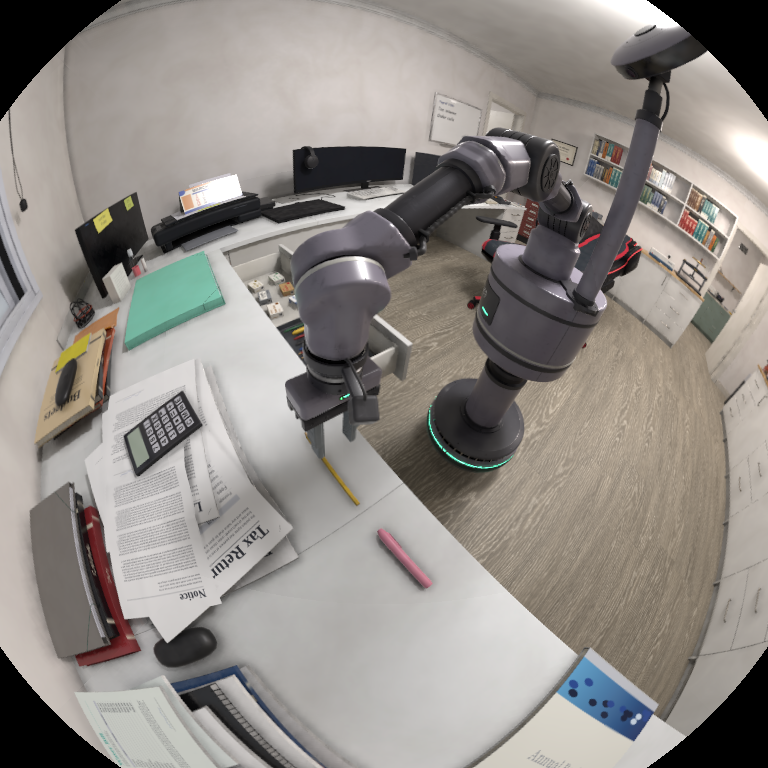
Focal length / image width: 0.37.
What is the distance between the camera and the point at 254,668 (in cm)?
22.5

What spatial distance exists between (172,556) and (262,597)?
15.4 centimetres

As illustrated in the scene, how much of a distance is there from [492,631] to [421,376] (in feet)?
4.465

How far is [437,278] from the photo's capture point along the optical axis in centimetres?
239.3

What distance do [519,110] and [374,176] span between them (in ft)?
9.602

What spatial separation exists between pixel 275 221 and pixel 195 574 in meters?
1.602

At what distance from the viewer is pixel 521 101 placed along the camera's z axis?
2.161 meters

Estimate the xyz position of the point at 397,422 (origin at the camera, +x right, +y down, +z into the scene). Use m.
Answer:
(0.066, 0.189, 1.369)

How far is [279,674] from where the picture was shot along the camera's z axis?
22.6cm

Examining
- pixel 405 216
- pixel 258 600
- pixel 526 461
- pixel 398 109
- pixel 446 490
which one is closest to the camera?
pixel 405 216

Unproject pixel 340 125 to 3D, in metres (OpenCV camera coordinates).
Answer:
(-0.357, -2.121, 1.589)

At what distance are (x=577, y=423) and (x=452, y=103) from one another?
3.299 m

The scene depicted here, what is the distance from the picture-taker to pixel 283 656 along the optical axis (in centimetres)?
24.9

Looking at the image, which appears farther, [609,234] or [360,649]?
[609,234]

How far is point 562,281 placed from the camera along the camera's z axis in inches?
22.01

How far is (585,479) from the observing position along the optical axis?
3.904 ft

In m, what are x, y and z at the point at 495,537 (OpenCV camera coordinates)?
(0.477, 0.656, 1.011)

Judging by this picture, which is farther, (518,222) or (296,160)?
(518,222)

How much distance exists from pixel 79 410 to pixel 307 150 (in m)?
1.937

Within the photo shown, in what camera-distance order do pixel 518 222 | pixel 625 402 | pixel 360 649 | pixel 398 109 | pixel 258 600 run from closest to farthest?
pixel 360 649, pixel 258 600, pixel 625 402, pixel 398 109, pixel 518 222

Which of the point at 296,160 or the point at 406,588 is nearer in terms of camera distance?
the point at 406,588

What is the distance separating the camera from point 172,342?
642mm

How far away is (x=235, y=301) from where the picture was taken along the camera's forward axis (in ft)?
2.549
